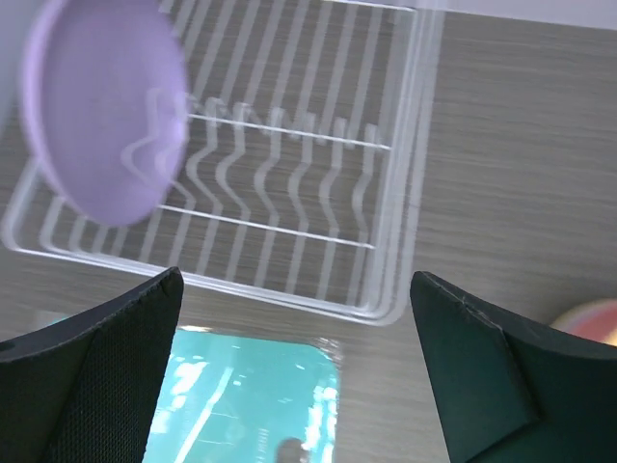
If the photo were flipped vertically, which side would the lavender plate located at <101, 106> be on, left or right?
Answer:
left
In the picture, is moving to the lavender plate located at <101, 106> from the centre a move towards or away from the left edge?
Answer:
towards
